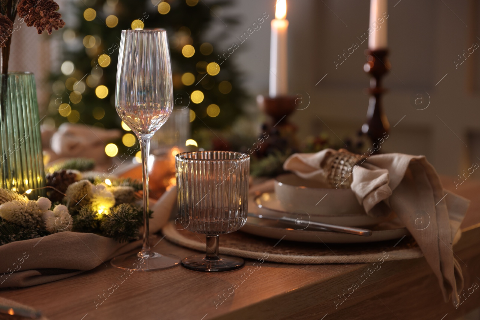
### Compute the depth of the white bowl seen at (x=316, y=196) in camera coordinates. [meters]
Maybe 0.966 metres.

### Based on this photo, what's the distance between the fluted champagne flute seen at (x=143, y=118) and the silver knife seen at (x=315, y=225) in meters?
About 0.268 metres.

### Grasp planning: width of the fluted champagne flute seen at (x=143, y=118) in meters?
Around 0.056 metres, I'd say.

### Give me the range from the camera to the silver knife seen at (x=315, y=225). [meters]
It's roughly 0.942 metres from the lens.

